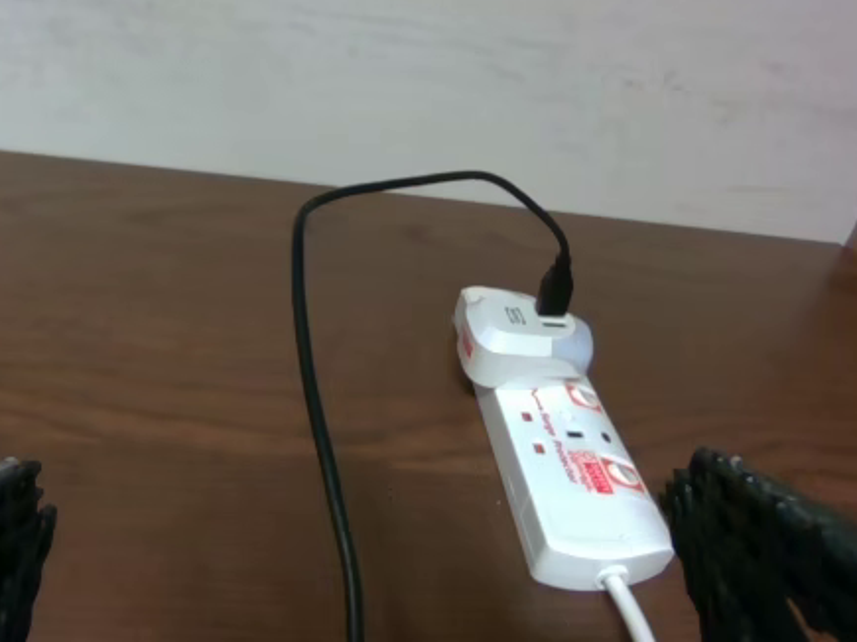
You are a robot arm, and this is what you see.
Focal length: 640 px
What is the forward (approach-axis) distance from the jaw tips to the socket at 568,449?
0.175m from the fingertips.
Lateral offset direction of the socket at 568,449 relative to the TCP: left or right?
right
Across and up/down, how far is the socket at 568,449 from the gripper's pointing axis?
The gripper should go 0.107m to the right and 0.129m down.
